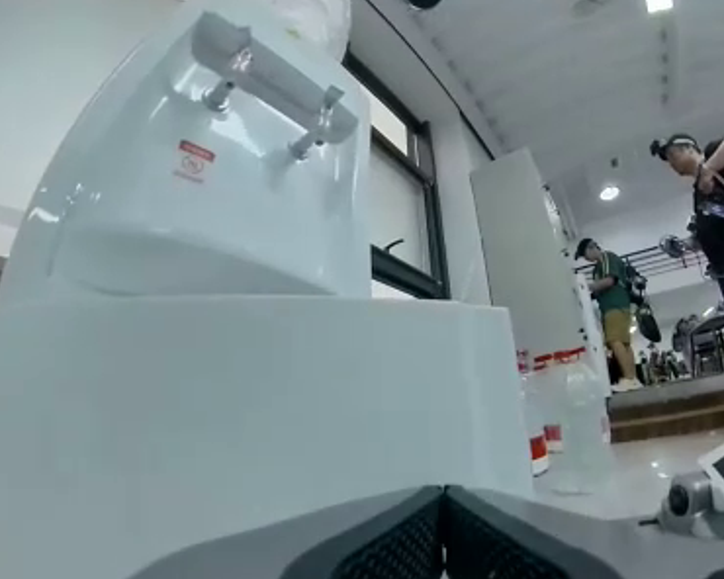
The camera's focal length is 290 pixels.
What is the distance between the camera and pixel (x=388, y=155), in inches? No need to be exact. Around 72 inches.
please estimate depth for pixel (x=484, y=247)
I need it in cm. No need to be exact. Around 164 centimetres.
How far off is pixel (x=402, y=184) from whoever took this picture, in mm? Around 1863 millimetres.
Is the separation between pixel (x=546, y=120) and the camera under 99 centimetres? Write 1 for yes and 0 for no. 0
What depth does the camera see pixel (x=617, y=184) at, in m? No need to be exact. Around 4.20 metres.
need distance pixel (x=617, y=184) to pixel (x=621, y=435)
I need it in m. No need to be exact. Around 5.24 metres.
